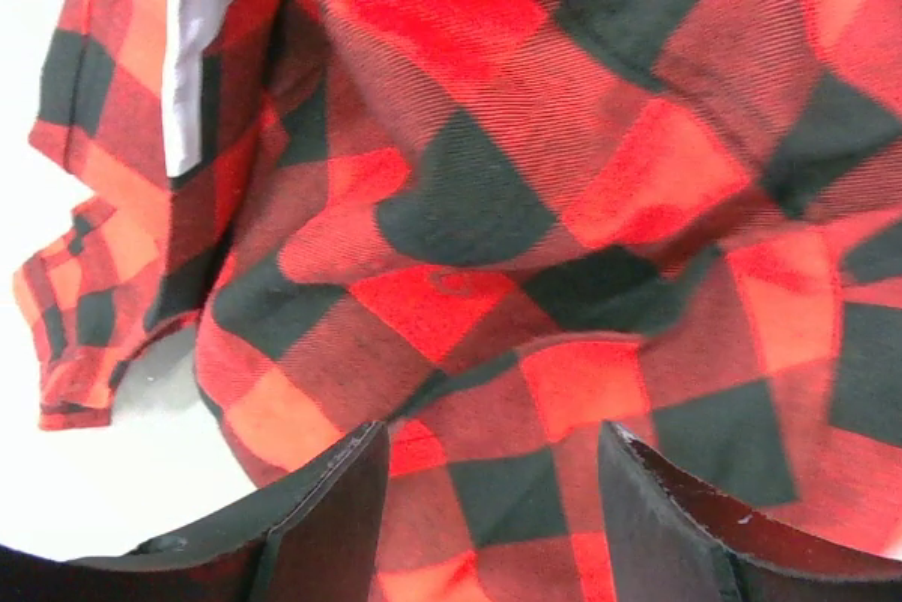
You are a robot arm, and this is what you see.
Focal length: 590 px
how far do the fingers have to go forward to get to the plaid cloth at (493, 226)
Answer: ~4.1 cm.
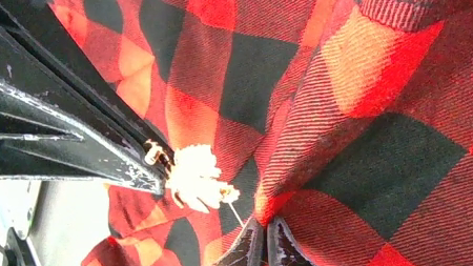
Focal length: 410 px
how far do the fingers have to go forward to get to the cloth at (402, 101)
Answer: ~1.7 cm.
